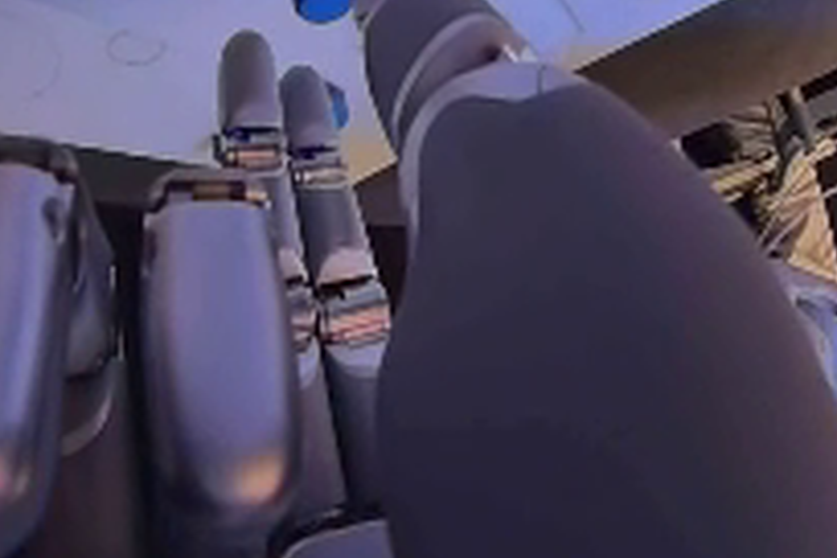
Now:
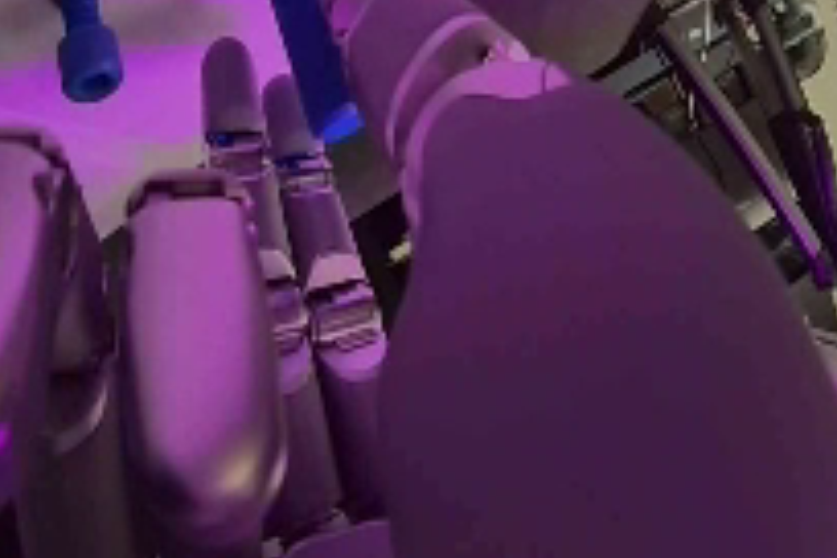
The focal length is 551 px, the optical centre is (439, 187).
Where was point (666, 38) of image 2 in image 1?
out of view
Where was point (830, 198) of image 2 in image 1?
out of view
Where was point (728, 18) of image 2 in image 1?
out of view
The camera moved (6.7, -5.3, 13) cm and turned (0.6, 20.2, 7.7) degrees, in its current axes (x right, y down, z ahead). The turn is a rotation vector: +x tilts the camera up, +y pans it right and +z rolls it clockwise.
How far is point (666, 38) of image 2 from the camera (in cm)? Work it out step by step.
Match in image 1: out of view, so can't triangulate
Estimated depth ≈ 57.2 cm
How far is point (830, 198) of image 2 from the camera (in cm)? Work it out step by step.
Match in image 1: out of view, so can't triangulate
Estimated depth ≈ 56.9 cm
